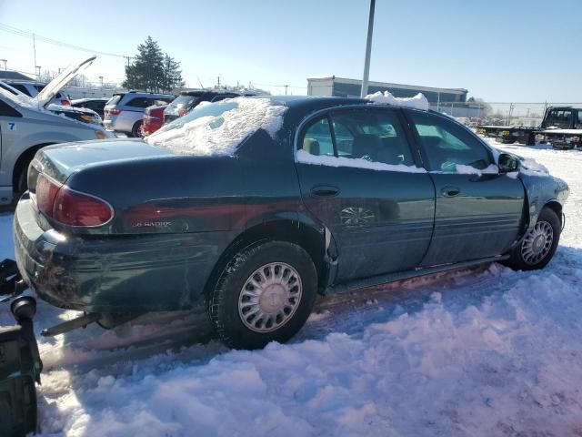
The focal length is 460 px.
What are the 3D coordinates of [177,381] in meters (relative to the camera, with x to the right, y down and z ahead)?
(-0.61, 0.87, 2.46)

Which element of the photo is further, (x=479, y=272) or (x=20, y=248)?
(x=479, y=272)

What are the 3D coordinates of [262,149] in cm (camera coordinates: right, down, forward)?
(-18, -43, 286)

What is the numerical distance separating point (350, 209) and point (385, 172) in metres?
0.45

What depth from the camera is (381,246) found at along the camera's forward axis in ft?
11.0

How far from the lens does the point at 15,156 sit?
577 centimetres

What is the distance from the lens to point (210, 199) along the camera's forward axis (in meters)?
2.61

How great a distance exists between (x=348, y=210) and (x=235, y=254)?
85 centimetres

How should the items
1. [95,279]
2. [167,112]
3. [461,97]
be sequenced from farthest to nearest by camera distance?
[461,97]
[167,112]
[95,279]

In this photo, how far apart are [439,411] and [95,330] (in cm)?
226

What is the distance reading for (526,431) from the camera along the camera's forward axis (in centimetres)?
243

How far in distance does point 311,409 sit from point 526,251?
3143 millimetres

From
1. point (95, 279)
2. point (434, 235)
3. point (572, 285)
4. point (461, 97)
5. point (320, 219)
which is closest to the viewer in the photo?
point (95, 279)

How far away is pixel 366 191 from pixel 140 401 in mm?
1902

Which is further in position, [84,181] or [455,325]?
[455,325]

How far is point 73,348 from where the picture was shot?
293 cm

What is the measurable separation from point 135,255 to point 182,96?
419 inches

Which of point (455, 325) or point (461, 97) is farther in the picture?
point (461, 97)

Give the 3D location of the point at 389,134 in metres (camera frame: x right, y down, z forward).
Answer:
(0.76, -0.65, 3.57)

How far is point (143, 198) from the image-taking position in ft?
8.00

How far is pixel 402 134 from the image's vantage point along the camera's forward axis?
361cm

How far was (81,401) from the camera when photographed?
235 cm

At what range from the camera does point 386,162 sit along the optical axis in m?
3.42
